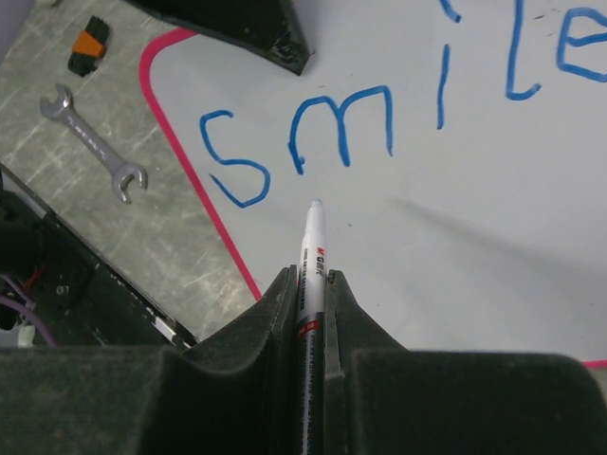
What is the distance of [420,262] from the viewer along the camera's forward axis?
25.7cm

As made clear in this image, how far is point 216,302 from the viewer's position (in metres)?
0.417

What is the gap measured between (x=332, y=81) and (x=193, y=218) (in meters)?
0.278

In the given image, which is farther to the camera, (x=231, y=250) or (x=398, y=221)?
(x=231, y=250)

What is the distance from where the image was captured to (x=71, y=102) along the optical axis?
54.7 cm

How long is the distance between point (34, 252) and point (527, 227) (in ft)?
1.705

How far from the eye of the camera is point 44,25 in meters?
0.596

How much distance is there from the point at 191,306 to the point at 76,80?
0.350 meters

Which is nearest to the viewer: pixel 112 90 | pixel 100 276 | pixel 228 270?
pixel 228 270

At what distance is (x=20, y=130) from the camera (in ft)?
1.900

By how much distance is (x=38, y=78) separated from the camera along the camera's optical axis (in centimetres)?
58.1

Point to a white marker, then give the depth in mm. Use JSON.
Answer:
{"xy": [311, 248], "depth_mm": 147}

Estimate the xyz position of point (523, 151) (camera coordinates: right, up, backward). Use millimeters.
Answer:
(115, 40, -207)

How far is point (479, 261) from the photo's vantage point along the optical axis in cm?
25.1

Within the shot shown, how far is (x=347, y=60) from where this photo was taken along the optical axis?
0.200 m

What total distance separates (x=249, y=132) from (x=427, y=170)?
10.1cm

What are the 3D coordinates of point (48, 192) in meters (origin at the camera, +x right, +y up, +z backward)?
(-0.322, 0.044, -0.538)

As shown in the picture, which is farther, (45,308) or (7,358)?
(45,308)

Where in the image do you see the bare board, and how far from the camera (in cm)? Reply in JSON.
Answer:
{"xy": [538, 209], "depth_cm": 22.5}
